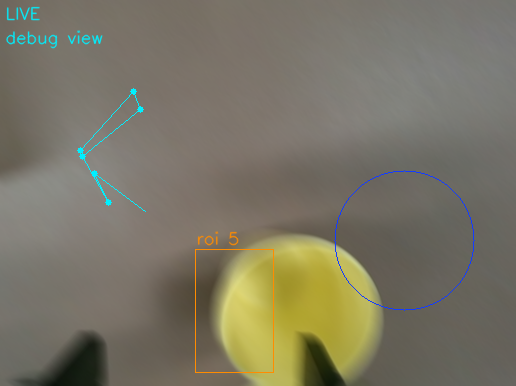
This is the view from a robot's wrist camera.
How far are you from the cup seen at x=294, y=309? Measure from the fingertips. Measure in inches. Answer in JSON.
{"answer_in": 3.7}
